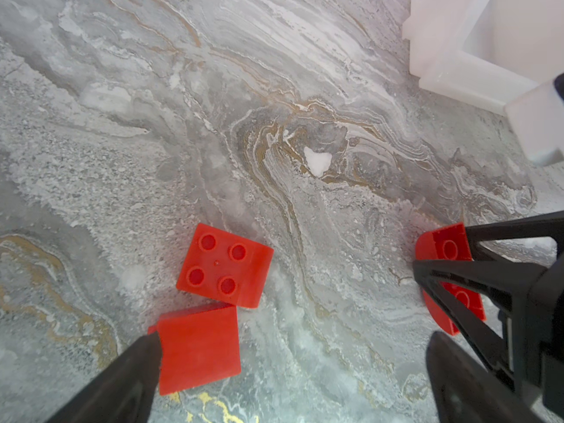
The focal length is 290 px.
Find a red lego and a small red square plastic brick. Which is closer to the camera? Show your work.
Red lego: pixel (442, 244), depth ~ 20.0 cm
Small red square plastic brick: pixel (225, 266), depth ~ 15.3 cm
Comparison: 15.3 < 20.0
Closer: small red square plastic brick
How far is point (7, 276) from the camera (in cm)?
13.7
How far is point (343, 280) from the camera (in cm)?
19.5
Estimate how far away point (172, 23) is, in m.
0.182
